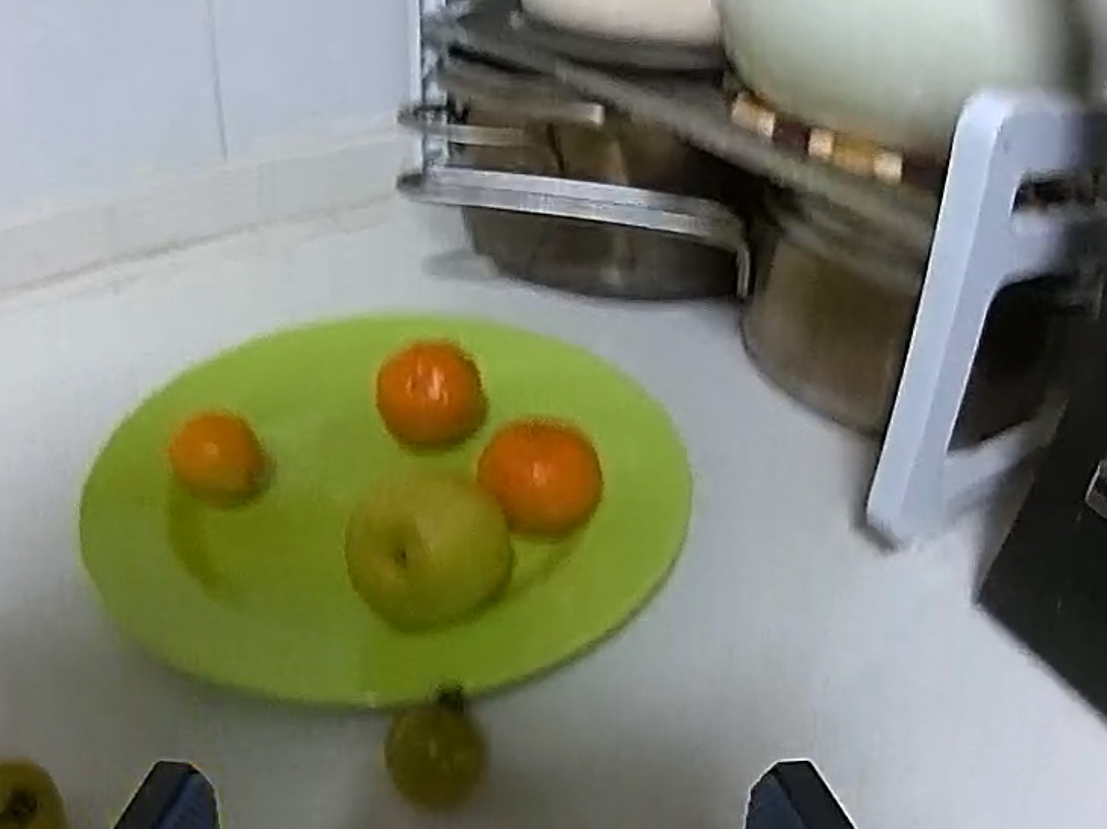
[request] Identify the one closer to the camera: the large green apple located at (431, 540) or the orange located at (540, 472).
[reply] The large green apple
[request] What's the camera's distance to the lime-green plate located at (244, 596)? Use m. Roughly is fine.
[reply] About 0.30 m
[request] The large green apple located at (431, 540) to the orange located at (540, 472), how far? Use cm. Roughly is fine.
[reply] About 6 cm
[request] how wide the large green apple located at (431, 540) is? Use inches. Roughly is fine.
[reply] About 2 in
